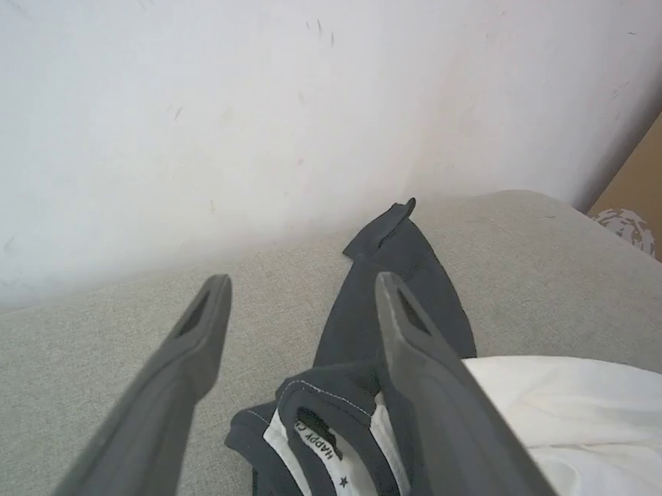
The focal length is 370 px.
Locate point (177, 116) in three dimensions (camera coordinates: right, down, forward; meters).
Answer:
(-0.164, -0.140, 0.384)

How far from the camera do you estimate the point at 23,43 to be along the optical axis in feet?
0.920

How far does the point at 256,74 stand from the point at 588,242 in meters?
0.501

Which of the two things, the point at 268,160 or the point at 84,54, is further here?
the point at 268,160

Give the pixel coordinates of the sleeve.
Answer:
(397, 266)

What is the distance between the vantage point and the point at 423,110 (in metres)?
0.544

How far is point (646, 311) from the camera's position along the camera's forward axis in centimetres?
43.3

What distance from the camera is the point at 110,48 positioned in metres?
0.313

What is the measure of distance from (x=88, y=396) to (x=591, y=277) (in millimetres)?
536

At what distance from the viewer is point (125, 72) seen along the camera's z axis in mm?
331

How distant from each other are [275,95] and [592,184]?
1.013 m

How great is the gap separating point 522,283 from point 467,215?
0.143 meters

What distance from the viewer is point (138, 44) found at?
320mm

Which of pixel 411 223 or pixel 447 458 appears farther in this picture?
pixel 411 223

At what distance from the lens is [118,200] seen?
1.374ft

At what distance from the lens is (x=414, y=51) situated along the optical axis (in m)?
0.464

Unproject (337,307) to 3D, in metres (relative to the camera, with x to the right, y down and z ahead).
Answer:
(0.005, 0.055, 0.349)

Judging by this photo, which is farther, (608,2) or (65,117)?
(608,2)
